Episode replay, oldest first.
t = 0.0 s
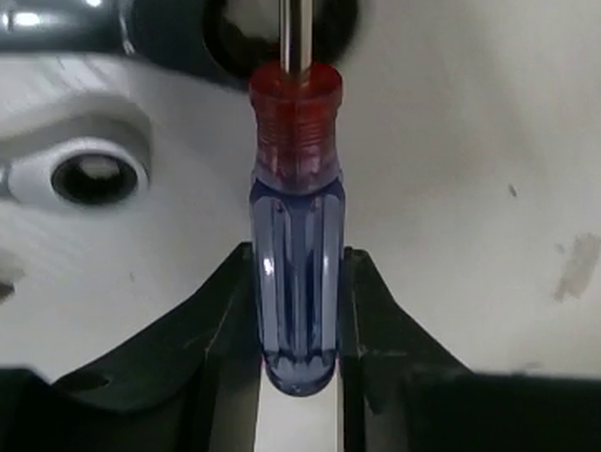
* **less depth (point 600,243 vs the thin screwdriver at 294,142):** the thin screwdriver at 294,142
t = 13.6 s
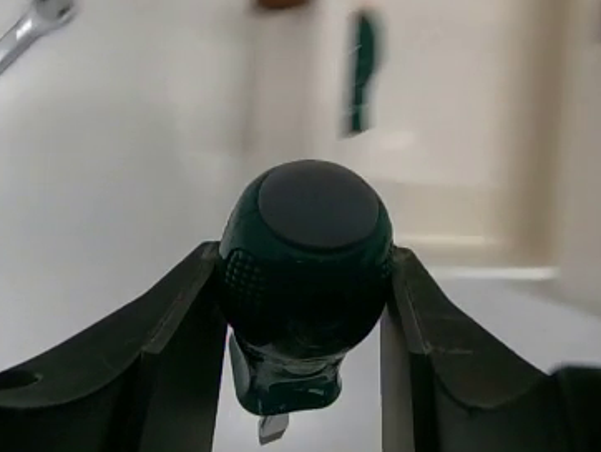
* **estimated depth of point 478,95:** 0.35 m
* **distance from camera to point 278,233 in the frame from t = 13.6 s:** 0.12 m
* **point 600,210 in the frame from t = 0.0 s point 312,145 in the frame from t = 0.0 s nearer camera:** point 312,145 in the frame from t = 0.0 s
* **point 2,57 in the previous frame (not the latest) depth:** 0.11 m
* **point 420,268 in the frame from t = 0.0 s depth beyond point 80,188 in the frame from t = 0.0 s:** 0.05 m
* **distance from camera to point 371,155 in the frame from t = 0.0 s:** 0.15 m
